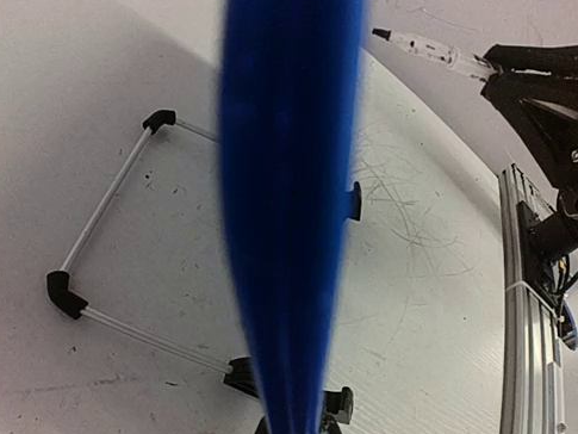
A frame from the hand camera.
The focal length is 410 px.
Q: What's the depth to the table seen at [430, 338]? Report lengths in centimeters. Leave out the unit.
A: 30.9
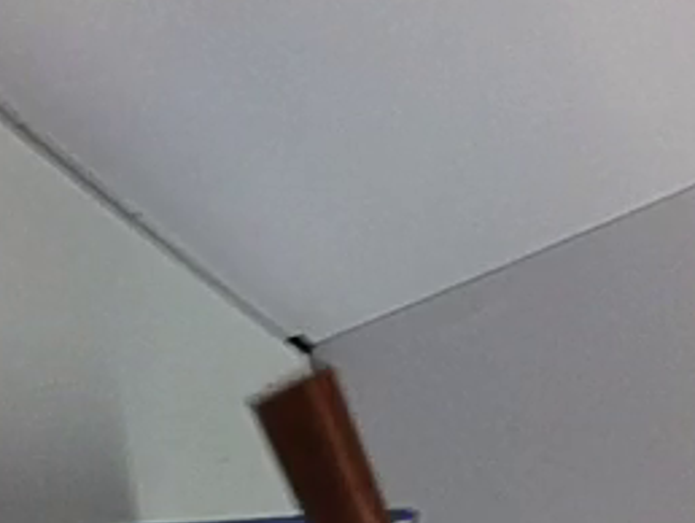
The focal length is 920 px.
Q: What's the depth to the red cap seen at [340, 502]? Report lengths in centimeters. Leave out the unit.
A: 11.9
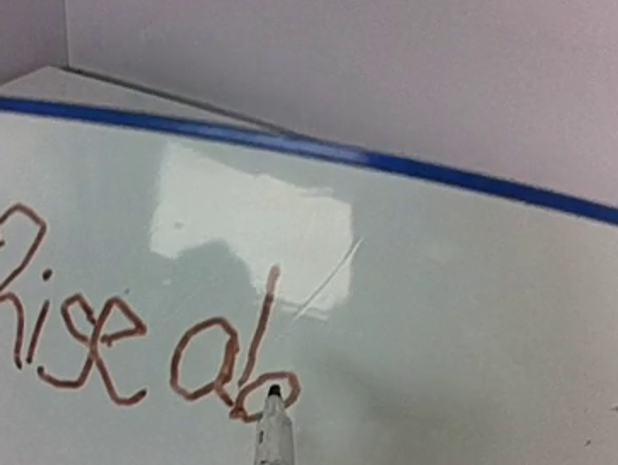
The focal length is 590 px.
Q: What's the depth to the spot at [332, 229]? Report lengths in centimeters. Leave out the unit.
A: 18.2
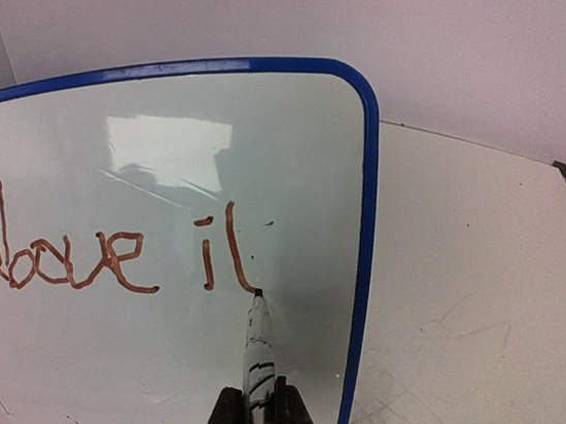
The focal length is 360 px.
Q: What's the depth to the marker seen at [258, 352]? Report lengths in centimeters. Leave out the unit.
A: 10.6
